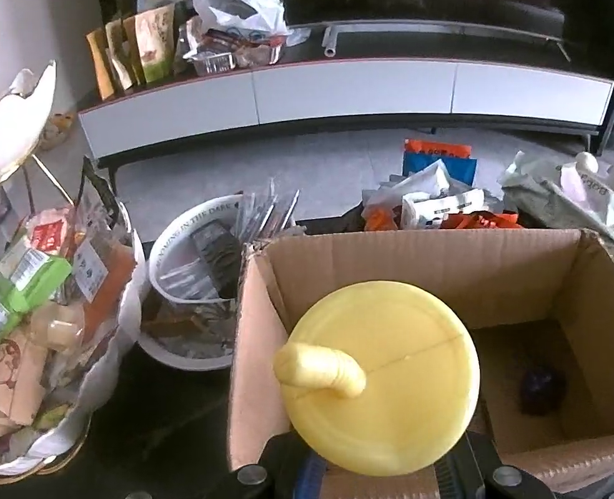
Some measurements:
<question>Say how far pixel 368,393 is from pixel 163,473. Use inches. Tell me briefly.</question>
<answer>11.6 in</answer>
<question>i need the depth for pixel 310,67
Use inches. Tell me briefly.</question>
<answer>Roughly 44.0 in from the viewpoint.</answer>
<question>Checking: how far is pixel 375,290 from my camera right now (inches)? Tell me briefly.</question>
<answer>Approximately 3.3 in.</answer>
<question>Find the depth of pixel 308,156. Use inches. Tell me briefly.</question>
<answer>55.9 in from the camera.</answer>
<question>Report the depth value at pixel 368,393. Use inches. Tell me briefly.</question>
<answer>2.8 in, roughly.</answer>
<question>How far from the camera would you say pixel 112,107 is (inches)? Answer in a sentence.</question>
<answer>I'd estimate 46.0 in.</answer>
